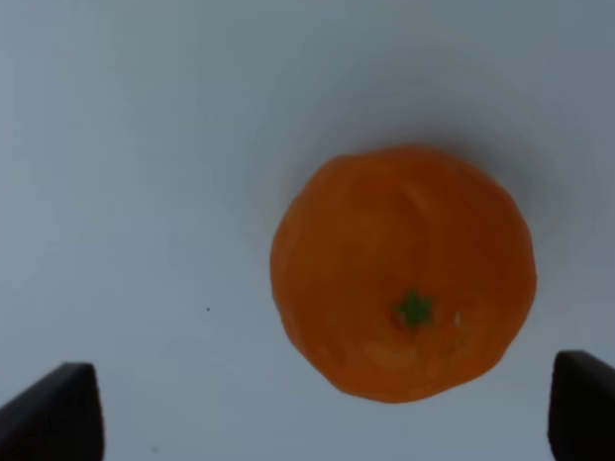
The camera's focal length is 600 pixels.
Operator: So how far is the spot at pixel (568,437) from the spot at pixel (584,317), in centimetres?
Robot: 10.7 centimetres.
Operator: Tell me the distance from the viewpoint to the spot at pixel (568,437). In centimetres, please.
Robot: 11.1 centimetres.
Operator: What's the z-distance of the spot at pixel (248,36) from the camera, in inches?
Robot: 7.3 inches.
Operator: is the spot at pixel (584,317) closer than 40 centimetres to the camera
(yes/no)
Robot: Yes.
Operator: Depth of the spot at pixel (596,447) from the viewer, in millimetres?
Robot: 102 millimetres.
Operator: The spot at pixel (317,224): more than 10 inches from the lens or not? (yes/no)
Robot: No.
